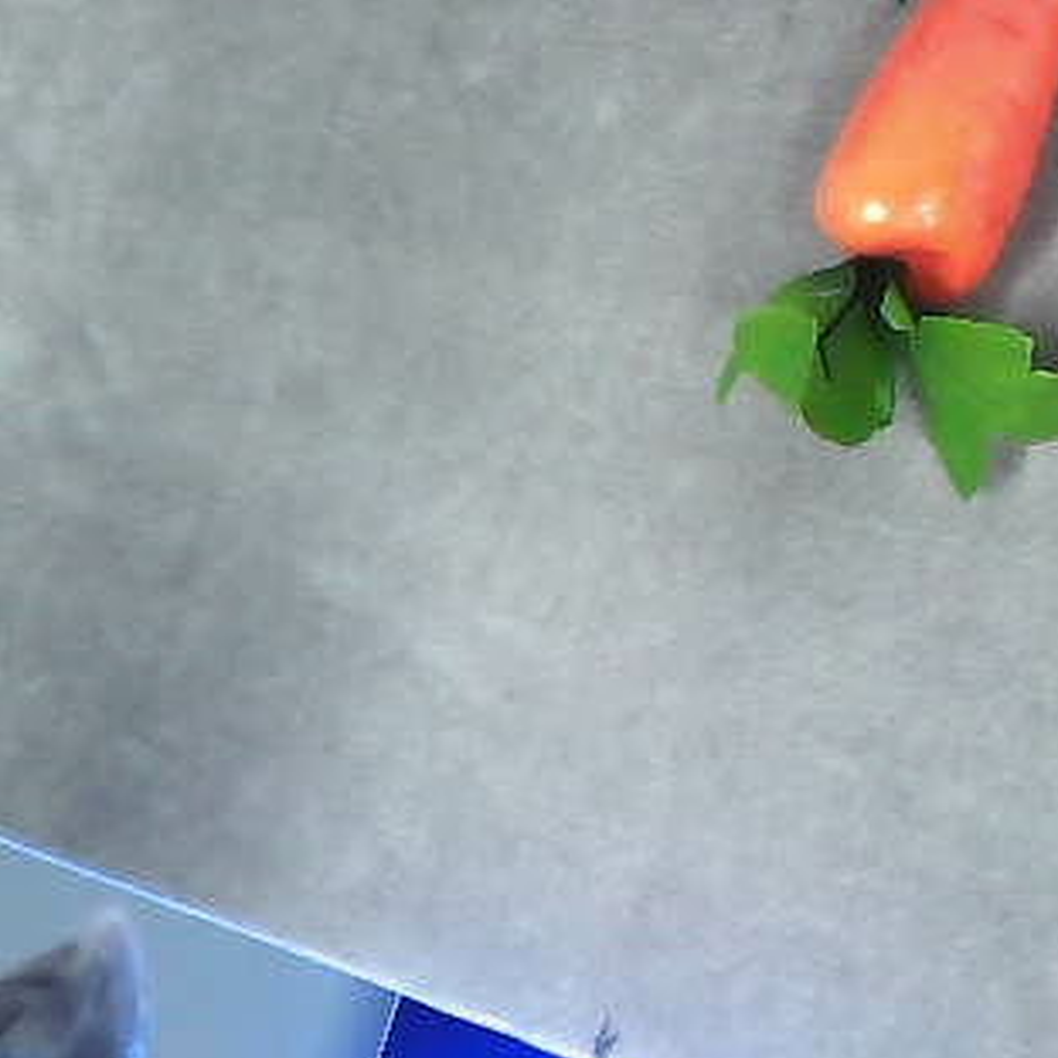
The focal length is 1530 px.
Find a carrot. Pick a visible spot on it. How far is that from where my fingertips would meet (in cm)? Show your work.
Where the fingertips would meet: at (675, 968), depth ≈ 13.4 cm
Carrot: at (940, 141), depth ≈ 30.6 cm
Ahead = object depth - fingertip depth = 30.6 - 13.4 = 17.2 cm
Right of the fingertips ≈ 5.3 cm
Down from the fingertips ≈ -13.2 cm
Distance = sqrt(ahead^2 + right^2 + down^2) = sqrt(17.2^2 + 5.3^2 + (-13.2)^2) = 22.3 cm
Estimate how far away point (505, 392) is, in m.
0.375
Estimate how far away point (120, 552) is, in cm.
40.7
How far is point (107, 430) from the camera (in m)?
0.414
